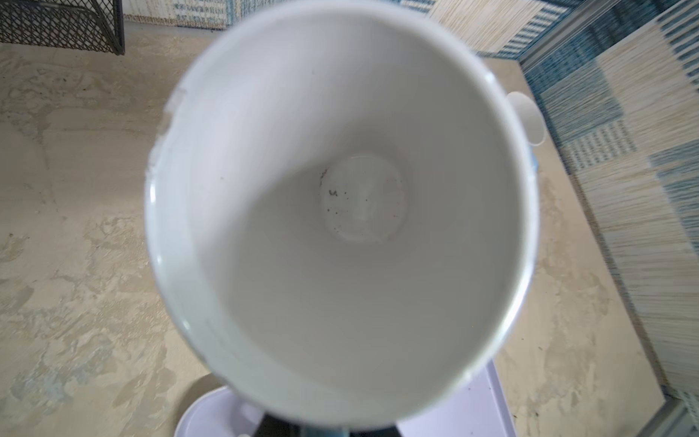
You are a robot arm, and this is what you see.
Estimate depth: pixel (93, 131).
25.2 cm.
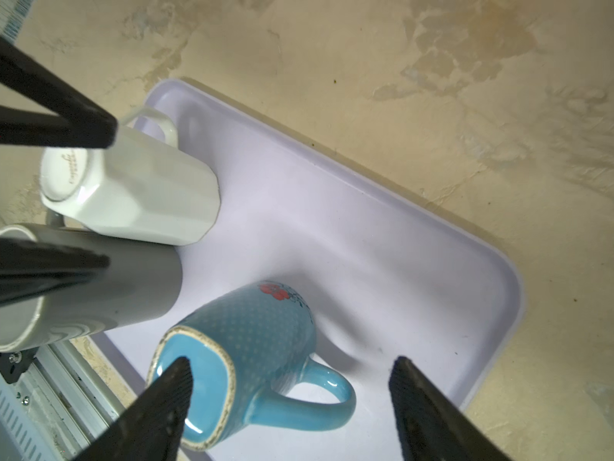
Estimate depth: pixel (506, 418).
18.4 cm.
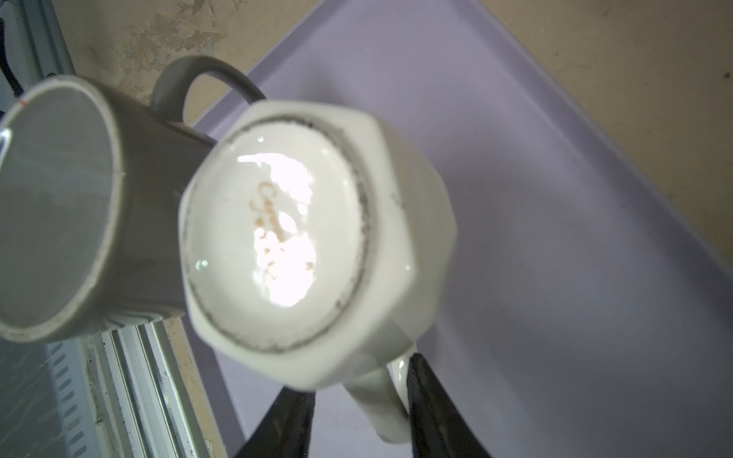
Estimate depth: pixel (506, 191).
14.5 cm.
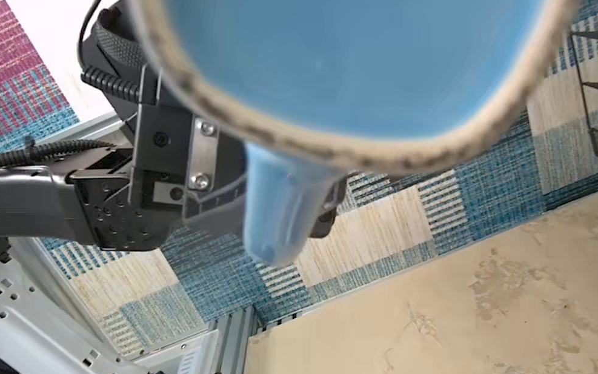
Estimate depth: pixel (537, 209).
72.7 cm.
